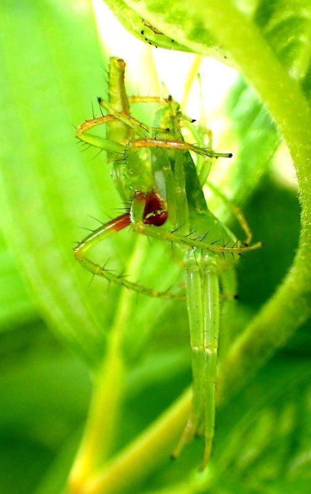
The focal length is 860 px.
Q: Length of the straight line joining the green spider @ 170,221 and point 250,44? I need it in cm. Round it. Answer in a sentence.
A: The estimated distance from point 250,44 to the green spider @ 170,221 is 2 cm.
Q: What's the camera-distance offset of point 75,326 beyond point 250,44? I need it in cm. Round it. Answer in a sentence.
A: Along the optical axis, point 75,326 is offset behind point 250,44 by 3 cm.
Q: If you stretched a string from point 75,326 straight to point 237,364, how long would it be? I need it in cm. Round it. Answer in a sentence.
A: The estimated distance from point 237,364 to point 75,326 is 2 cm.
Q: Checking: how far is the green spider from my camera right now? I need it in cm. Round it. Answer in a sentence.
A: The camera sees the green spider at a depth of 8 cm.
